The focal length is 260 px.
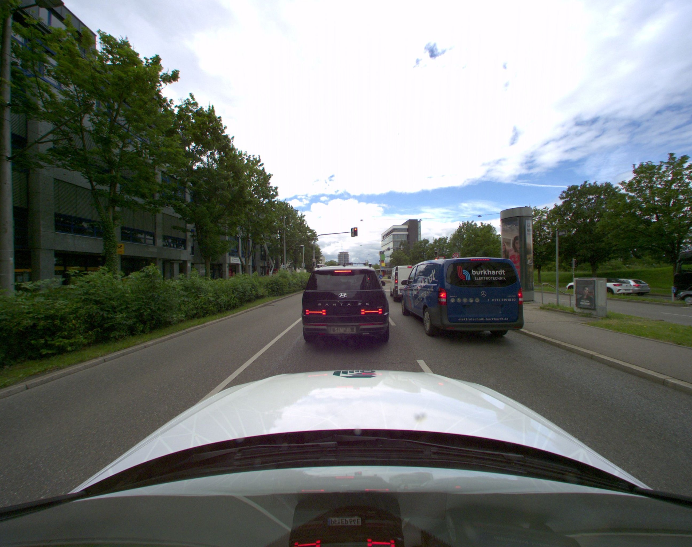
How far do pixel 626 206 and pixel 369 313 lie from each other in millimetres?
30430

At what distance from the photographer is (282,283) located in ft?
59.7

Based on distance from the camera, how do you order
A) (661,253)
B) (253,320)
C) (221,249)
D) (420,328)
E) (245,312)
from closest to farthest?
(420,328) < (253,320) < (245,312) < (221,249) < (661,253)

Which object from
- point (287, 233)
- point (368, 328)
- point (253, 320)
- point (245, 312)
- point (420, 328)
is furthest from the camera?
point (287, 233)

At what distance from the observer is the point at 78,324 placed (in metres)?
5.32

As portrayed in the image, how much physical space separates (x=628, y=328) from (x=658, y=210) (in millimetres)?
26774

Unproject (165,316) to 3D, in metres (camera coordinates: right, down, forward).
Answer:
(-5.55, 1.32, 7.77)

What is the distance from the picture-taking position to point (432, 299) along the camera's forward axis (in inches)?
234

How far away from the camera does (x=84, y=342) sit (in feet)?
17.6

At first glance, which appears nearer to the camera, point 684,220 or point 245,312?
point 245,312

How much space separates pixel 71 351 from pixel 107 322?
789 millimetres

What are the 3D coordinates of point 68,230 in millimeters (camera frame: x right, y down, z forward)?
(-15434, -2253, 14143)

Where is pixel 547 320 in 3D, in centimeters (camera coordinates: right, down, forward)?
(560, 137, 735)

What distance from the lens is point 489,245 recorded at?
145 feet

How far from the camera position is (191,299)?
938 centimetres

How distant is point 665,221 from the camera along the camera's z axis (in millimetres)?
24429

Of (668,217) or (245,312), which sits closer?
(245,312)

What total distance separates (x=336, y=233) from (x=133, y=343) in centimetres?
2371

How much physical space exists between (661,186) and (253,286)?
33983 mm

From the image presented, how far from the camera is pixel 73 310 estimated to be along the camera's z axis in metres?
5.17

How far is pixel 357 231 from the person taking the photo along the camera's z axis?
2805 cm

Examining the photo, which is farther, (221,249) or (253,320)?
(221,249)

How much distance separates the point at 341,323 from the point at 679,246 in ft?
108
